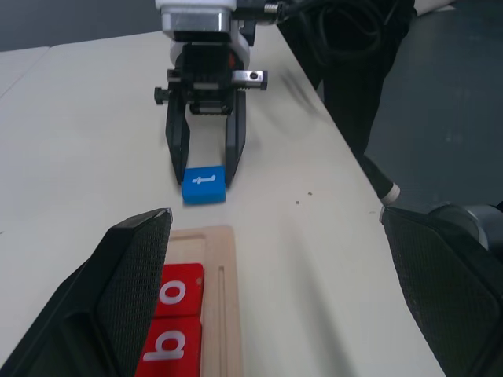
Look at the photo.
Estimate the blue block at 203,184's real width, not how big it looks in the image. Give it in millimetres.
approximately 31 millimeters
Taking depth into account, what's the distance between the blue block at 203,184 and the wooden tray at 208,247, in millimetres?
approximately 51 millimeters
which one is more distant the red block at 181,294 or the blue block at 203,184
the blue block
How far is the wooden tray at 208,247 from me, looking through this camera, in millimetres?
approximately 194 millimeters
